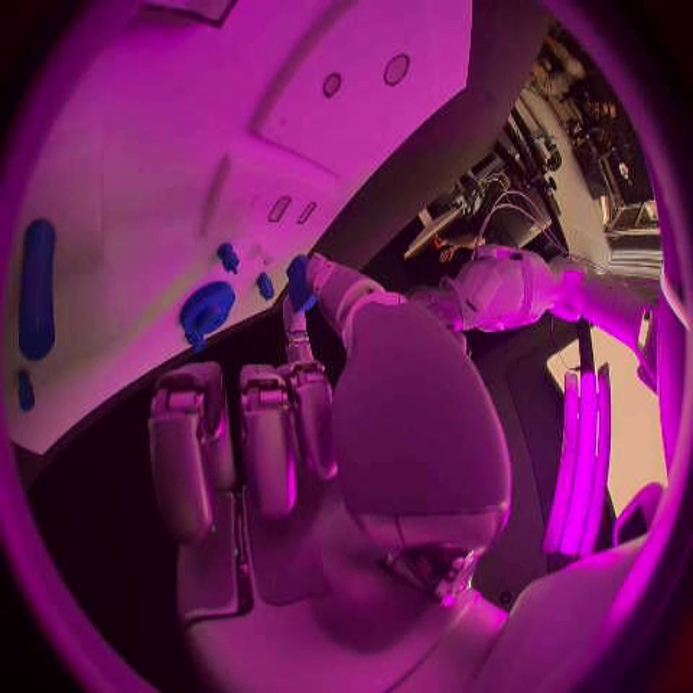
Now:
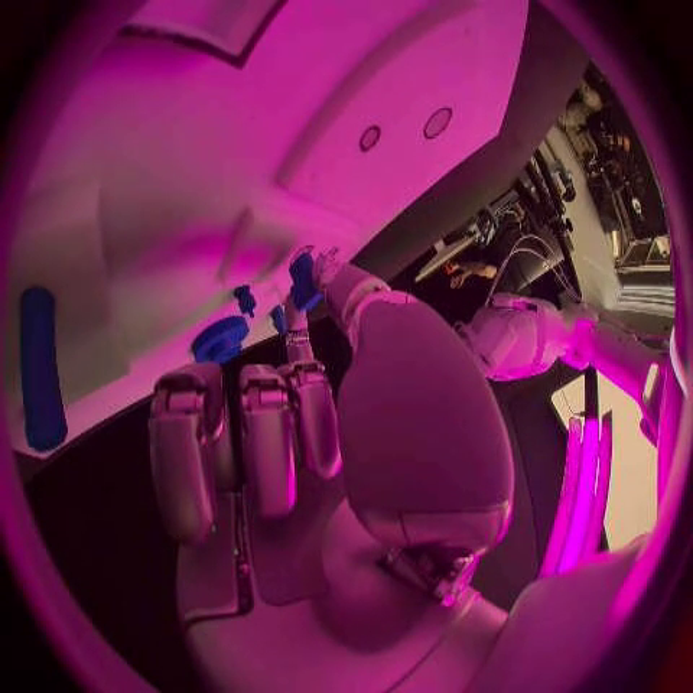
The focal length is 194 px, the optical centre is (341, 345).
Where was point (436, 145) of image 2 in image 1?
[400, 92]
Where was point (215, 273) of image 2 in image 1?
[198, 225]
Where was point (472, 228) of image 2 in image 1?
[459, 200]
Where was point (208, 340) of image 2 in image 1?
[196, 305]
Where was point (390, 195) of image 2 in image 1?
[363, 147]
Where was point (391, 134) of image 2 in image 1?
[353, 81]
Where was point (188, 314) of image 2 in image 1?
[174, 274]
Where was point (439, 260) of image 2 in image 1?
[427, 234]
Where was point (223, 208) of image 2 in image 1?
[204, 156]
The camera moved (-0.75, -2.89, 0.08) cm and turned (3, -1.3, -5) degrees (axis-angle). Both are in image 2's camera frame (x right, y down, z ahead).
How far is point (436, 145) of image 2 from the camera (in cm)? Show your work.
In image 1: (400, 92)
Lens distortion: too large to triangulate
Depth by eye ≈ 10.2 cm
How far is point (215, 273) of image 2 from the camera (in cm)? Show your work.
In image 1: (198, 225)
Lens distortion: too large to triangulate
Depth by eye ≈ 10.4 cm
